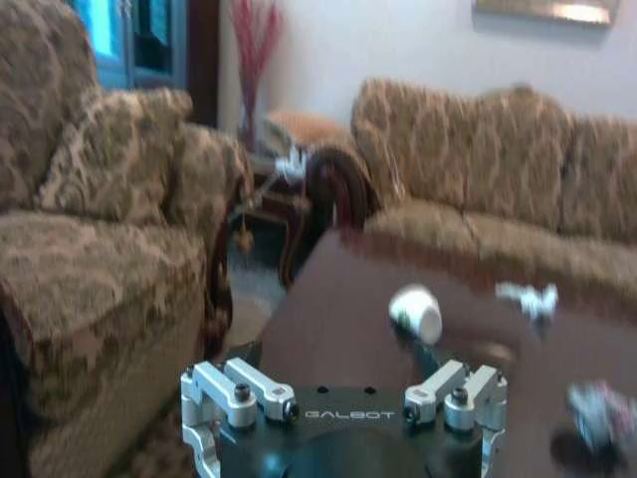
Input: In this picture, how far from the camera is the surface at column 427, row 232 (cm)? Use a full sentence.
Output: The surface at column 427, row 232 appears at a camera distance of 150.7 centimeters.
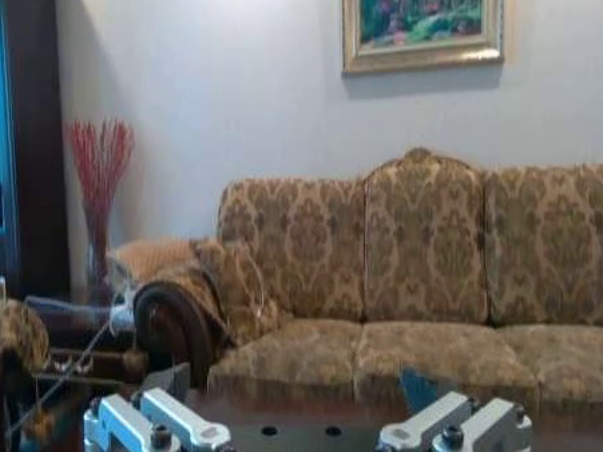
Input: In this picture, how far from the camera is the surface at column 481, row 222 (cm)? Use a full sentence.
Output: The surface at column 481, row 222 appears at a camera distance of 201.5 centimeters.
